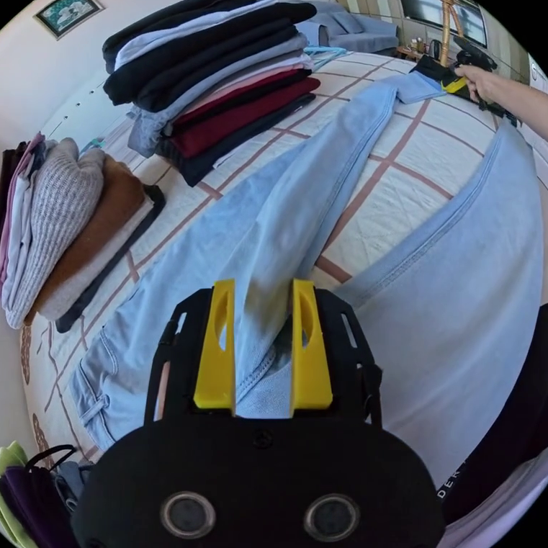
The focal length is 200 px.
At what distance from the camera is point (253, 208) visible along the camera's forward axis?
11.74 inches

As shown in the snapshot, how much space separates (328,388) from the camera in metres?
0.065

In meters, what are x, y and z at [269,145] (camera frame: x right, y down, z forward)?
(-0.004, -0.274, 0.381)

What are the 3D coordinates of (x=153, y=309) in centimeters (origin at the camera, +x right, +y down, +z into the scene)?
(-19.3, 5.5, 28.2)

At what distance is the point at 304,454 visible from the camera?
0.133 feet

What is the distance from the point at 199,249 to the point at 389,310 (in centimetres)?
28.0

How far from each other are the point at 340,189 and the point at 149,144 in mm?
334

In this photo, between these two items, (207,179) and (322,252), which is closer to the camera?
(322,252)

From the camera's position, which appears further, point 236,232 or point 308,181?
point 236,232

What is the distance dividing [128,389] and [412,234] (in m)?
0.449

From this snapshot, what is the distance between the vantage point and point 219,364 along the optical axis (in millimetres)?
70

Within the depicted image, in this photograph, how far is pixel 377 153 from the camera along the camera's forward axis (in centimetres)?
29.6

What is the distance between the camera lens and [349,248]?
0.244m

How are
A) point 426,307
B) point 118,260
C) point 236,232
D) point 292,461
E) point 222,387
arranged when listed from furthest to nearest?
point 118,260, point 236,232, point 426,307, point 222,387, point 292,461

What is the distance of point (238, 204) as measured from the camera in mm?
306

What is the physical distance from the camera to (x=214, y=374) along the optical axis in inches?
2.62

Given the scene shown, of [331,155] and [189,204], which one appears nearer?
[331,155]

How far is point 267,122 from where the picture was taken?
390 millimetres

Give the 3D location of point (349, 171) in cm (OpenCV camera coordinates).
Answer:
(11.9, -15.8, 28.1)

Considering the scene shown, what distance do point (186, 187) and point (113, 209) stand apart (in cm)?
16.6

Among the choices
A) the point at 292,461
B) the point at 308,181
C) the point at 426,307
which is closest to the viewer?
the point at 292,461

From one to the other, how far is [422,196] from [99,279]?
63.5 centimetres

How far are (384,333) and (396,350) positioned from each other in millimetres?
23
